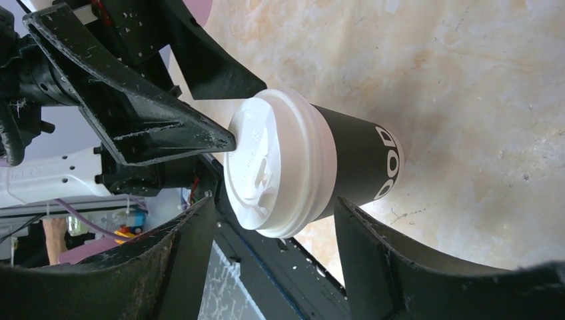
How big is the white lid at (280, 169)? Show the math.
Actual size ≈ 8.3 cm
Edge pixels: (280, 90), (280, 237)
Apparent size = 237 − 90 = 147 px
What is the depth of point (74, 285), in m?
0.046
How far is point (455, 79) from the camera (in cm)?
19.5
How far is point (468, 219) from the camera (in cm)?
19.0
